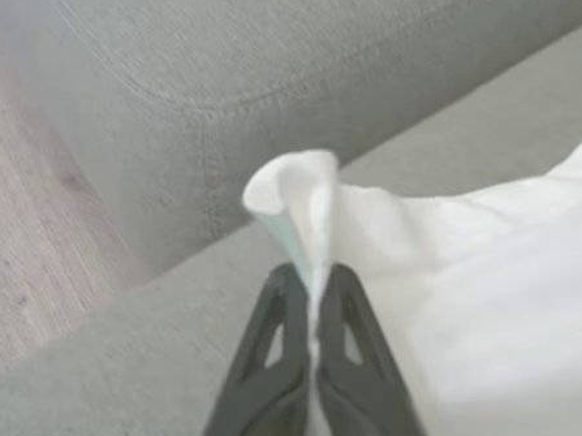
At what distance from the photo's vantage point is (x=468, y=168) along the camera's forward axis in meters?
0.261

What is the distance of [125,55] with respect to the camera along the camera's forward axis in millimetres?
423

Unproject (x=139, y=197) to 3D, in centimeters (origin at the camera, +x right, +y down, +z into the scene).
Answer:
(-10.1, -1.4, 43.2)

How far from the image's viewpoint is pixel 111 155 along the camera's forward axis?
0.451 m

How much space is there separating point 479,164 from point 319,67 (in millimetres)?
154

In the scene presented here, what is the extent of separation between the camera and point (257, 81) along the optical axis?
380 millimetres

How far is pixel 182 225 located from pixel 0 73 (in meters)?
0.800

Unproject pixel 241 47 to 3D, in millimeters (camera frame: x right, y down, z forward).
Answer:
(-30, -103, 390)

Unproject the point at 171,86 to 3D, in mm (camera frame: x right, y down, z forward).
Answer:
(-73, -81, 395)

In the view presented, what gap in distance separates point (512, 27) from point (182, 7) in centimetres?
22.0

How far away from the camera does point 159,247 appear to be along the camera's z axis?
0.444 m

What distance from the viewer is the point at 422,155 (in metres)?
0.280

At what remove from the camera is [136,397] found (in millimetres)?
210

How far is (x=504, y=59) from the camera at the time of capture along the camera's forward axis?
1.414 feet

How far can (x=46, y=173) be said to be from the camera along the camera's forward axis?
869 millimetres

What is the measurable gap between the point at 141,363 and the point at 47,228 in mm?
630
